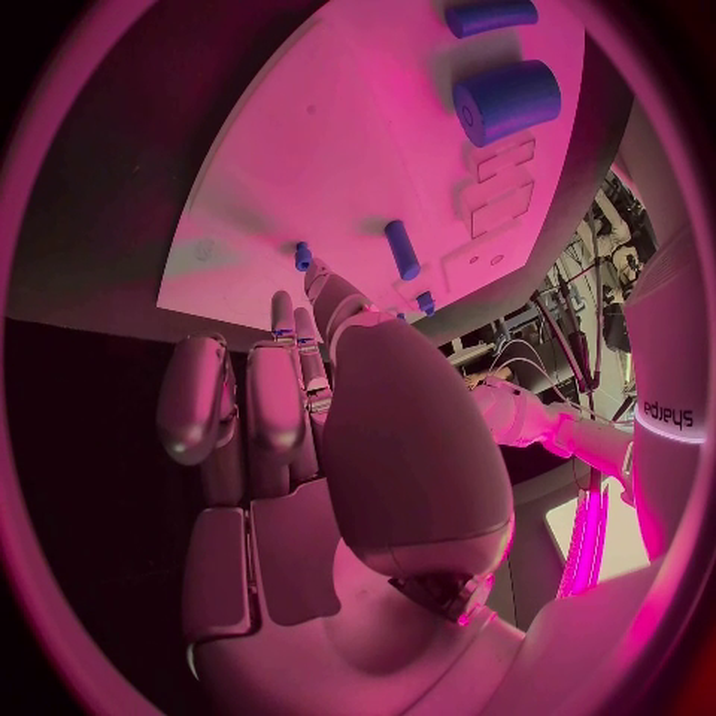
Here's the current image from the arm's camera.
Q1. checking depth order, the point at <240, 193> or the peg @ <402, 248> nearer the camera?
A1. The point at <240, 193>.

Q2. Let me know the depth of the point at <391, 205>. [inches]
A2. 5.5 in.

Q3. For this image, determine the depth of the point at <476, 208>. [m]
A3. 0.129 m.

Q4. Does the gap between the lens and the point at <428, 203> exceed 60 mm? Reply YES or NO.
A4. YES.

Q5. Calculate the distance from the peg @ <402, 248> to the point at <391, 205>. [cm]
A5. 3.3 cm.

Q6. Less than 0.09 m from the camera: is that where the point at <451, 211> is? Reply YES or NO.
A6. NO.

